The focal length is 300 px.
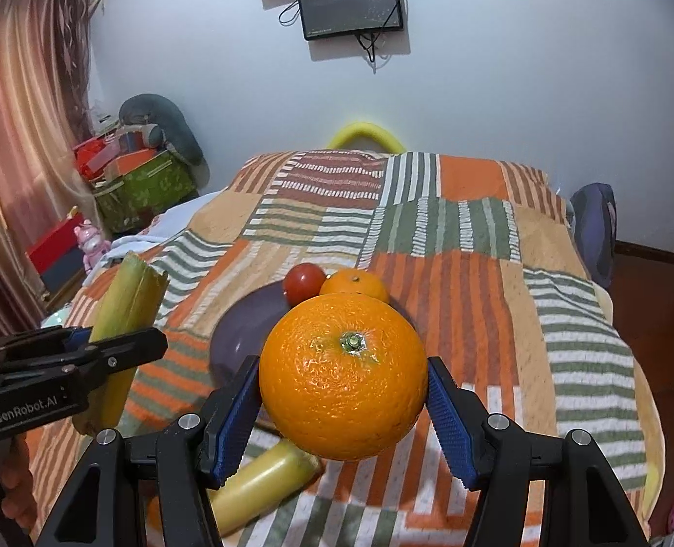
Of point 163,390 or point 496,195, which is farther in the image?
point 496,195

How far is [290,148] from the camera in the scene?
4.437 ft

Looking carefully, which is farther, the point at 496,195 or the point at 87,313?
the point at 496,195

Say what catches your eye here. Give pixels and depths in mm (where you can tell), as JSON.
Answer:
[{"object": "dark screen", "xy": [350, 7]}, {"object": "red tomato", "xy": [303, 281], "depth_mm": 303}, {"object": "patchwork bedspread", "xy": [472, 238], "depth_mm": 360}, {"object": "purple plate", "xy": [240, 329], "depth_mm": 286}]

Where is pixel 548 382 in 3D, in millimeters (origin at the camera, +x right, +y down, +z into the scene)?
(186, 93, 205)

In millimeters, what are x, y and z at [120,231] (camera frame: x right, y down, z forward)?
(-1205, -249, 1356)

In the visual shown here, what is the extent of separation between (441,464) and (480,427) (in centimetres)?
15.4

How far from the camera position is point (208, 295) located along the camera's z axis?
350mm

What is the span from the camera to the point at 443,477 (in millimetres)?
171

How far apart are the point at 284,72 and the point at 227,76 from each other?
0.303 meters

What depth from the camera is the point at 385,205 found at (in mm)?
478

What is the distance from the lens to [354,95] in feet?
3.669

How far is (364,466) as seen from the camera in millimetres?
184

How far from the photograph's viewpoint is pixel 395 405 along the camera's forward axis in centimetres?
8.6

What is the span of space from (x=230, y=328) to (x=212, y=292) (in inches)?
3.58

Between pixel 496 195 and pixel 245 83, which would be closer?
pixel 496 195

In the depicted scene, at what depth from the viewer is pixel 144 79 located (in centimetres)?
120.3

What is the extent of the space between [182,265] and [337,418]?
39.9cm
